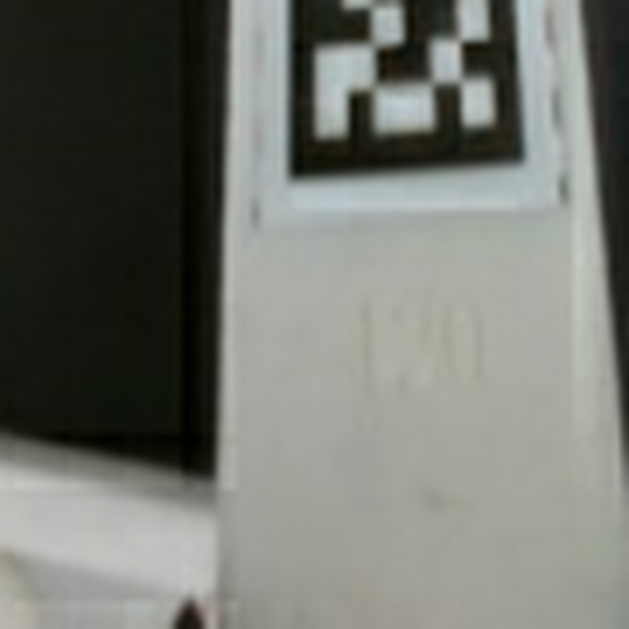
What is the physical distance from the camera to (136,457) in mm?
184

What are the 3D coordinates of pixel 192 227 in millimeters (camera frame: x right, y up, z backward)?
(-20, 8, -184)

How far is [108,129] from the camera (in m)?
0.18

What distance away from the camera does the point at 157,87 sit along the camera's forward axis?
0.18 metres

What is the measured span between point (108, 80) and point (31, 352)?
28 millimetres

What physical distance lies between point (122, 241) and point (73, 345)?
13mm

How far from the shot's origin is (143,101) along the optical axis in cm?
18.5

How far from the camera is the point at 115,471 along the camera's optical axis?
7.21 inches

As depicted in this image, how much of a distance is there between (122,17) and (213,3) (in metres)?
0.01

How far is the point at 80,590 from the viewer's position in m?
0.18

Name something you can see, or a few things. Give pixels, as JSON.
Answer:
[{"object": "leg", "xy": [408, 3]}]

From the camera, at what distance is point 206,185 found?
0.18 metres

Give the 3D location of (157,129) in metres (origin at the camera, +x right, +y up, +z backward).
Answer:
(-0.026, 0.017, -0.185)

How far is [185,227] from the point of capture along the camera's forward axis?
184 mm
